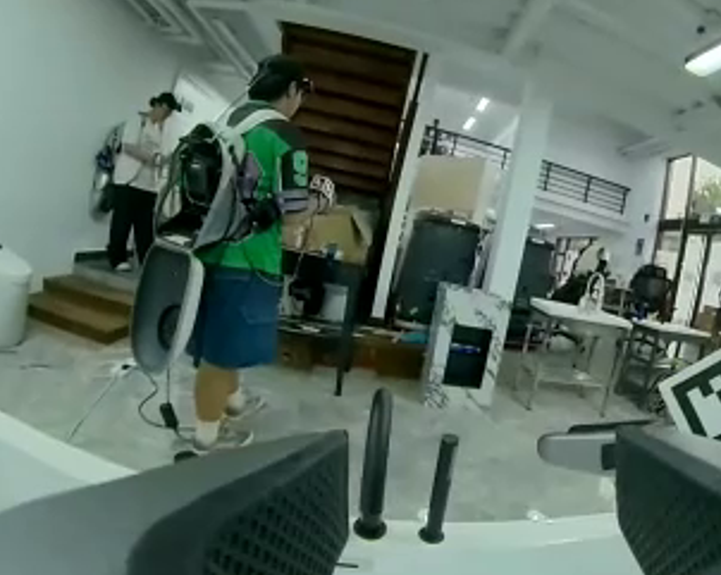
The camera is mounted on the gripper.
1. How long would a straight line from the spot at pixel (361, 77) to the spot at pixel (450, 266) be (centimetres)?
Around 213.2 centimetres, point to point.
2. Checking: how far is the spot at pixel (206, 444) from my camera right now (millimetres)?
That's 1545 millimetres.
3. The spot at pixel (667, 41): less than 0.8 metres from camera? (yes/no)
no
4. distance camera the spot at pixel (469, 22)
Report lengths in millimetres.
It's about 2386 millimetres away.
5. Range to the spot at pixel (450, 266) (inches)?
Roughly 114.6 inches from the viewpoint.
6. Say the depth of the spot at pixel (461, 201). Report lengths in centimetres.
About 402.6 centimetres.
